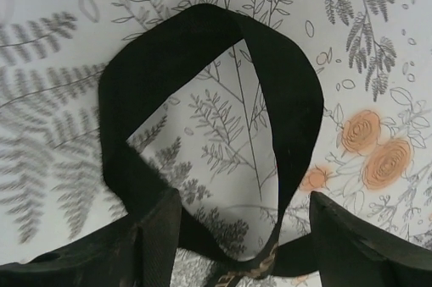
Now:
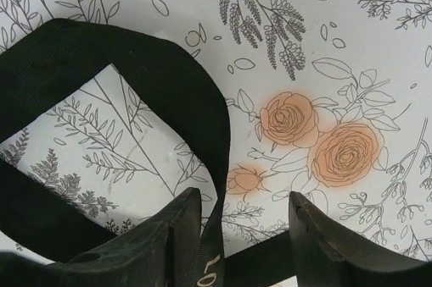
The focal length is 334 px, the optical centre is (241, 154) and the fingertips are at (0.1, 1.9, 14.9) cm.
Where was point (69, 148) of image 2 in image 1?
[194, 138]
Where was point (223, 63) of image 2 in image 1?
[335, 81]
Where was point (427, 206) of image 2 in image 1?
[423, 209]
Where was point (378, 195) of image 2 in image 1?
[396, 198]
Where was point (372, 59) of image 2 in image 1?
[426, 93]
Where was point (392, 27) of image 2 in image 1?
out of view
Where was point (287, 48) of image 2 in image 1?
[379, 76]
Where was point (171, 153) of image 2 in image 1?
[272, 151]
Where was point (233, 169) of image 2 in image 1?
[311, 168]
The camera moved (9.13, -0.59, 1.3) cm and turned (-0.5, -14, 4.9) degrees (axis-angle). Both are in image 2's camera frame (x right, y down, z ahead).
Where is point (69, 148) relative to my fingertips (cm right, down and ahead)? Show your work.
In image 1: (194, 138)
Lens distortion: small
With the camera's turn undone = (194, 138) rotated by (0.5, 14, -4.9) degrees = (275, 136)
Parallax in x = 275 − 69 = 206 px
Pixels from centre = 275 − 241 = 34 px
Depth = (focal length × move right − pixels from centre × move ahead) / parallax = (334 × 9.13 − 34 × 1.3) / 206 = (3049.42 − 44.2) / 206 = 3005.22 / 206 = 14.6 cm
Right of the camera = (x − centre x) × depth / focal length = (69 − 241) × 14.6 / 334 = -7.5 cm
Down from the camera = (y − centre y) × depth / focal length = (148 − 154) × 14.6 / 334 = -0.3 cm
Offset = (right, down, depth) − fingertips = (-7.5, -0.3, 14.6) − (0.1, 1.9, 14.9) = (-7.6, -2.2, -0.3) cm
Between the fingers? no
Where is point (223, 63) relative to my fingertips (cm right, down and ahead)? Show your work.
In image 1: (335, 81)
Lens distortion: small
With the camera's turn undone = (335, 81) rotated by (0.5, 14, -4.9) degrees = (424, 58)
Parallax in x = 424 − 223 = 201 px
Pixels from centre = 424 − 241 = 183 px
Depth = (focal length × move right − pixels from centre × move ahead) / parallax = (334 × 9.13 − 183 × 1.3) / 201 = (3049.42 − 237.9) / 201 = 2811.52 / 201 = 14.0 cm
Right of the camera = (x − centre x) × depth / focal length = (223 − 241) × 14.0 / 334 = -0.8 cm
Down from the camera = (y − centre y) × depth / focal length = (63 − 154) × 14.0 / 334 = -3.8 cm
Offset = (right, down, depth) − fingertips = (-0.8, -3.8, 14.0) − (0.1, 1.9, 14.9) = (-0.9, -5.7, -0.9) cm
Between the fingers? no
